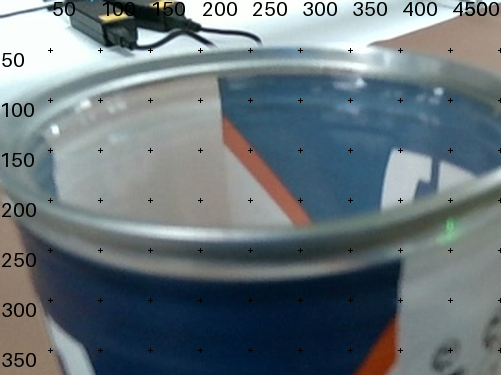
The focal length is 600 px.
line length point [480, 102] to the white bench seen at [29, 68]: 26.5 inches
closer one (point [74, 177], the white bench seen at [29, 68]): Point [74, 177]
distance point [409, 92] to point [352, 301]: 3.0 inches
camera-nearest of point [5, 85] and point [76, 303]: Point [76, 303]
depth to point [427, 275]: 3.4 inches
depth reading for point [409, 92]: 5.7 inches
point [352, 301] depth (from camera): 3.3 inches
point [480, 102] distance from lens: 5.3 inches
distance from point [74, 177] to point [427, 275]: 3.2 inches
